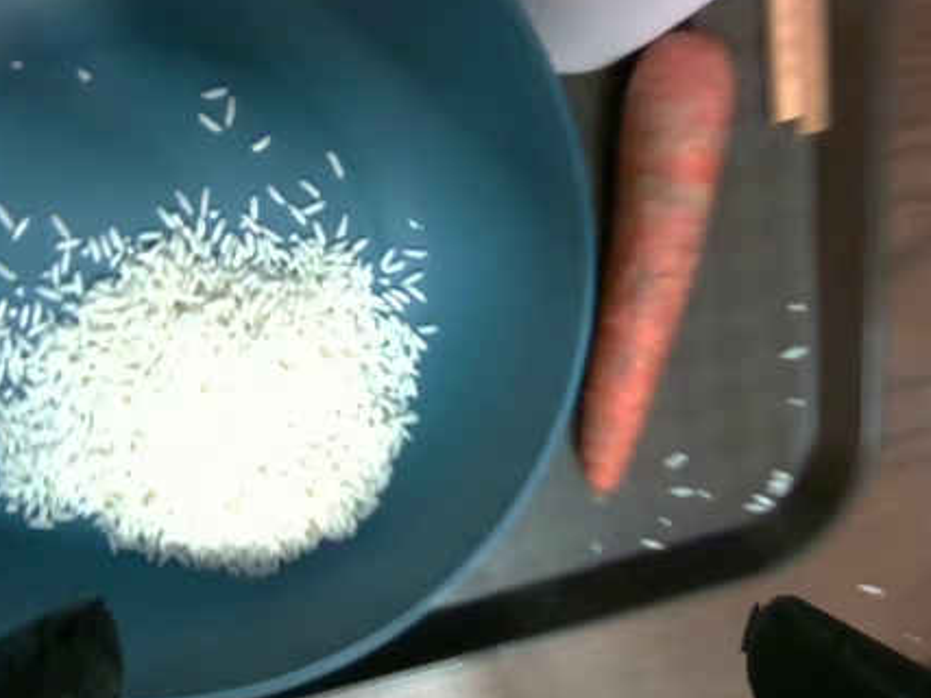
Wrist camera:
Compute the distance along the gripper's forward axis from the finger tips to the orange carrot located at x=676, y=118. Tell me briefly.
Looks like 12.3 cm.
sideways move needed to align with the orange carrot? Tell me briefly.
Looks like 6.3 cm right.
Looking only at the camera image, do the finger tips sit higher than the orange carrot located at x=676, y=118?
No.
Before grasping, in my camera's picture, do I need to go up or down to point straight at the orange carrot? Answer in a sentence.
Camera frame says up.
